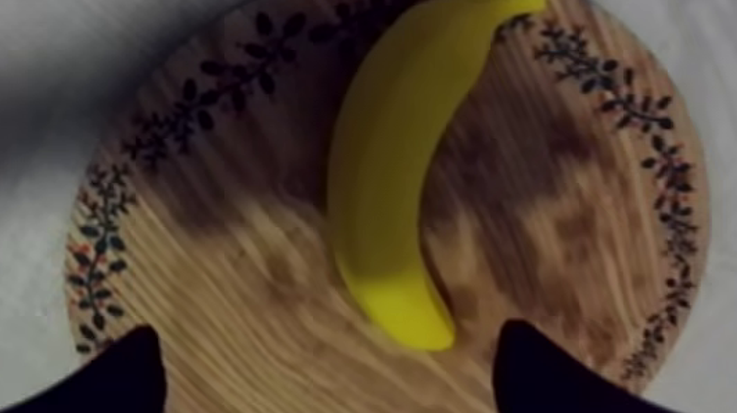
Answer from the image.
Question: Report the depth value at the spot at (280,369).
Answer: Approx. 9 in.

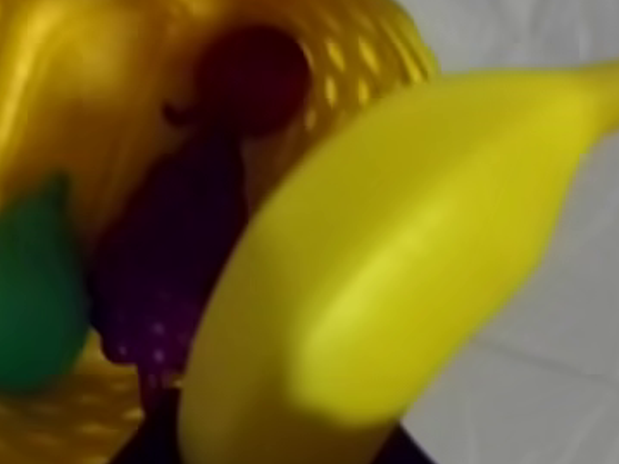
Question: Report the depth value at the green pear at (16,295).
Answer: Approx. 9 in.

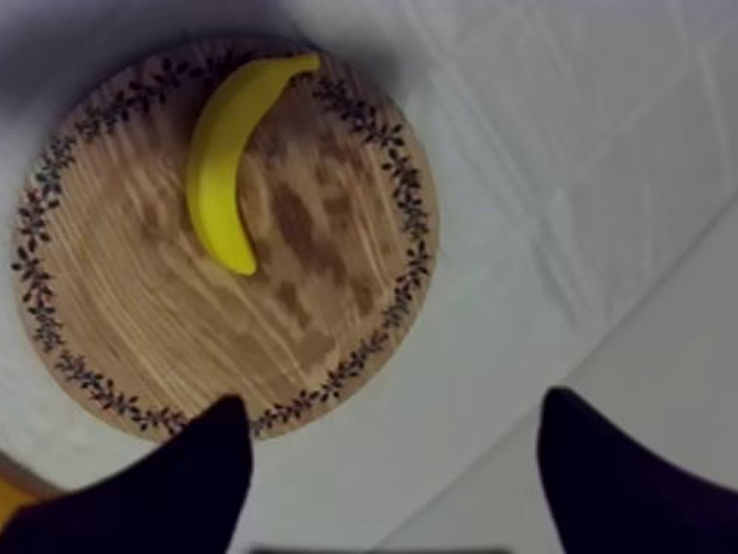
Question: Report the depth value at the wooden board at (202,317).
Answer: Approx. 15 in.

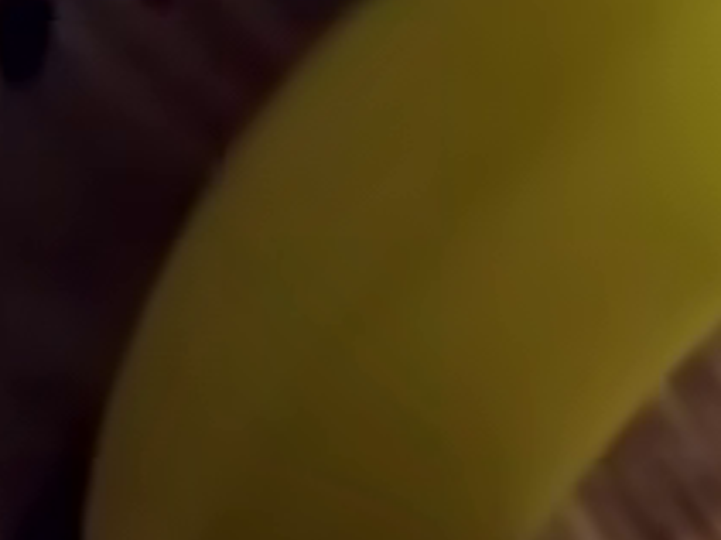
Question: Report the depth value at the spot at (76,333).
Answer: Approx. 4 in.

